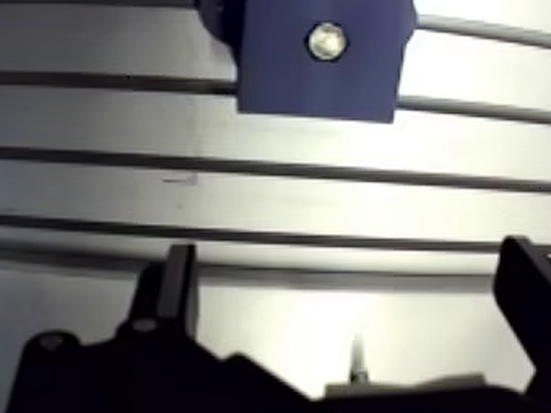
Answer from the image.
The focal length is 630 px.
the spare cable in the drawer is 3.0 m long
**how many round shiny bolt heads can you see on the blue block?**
just one

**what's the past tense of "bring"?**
brought

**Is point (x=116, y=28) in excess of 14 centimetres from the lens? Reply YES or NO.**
YES.

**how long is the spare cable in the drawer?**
3.0 m

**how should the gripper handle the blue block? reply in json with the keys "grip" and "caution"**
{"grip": "close gently on two opposite sides of the block", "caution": "check if it's fastened down before pulling on it"}

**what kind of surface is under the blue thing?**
a pale, flat surface with long dark grooves

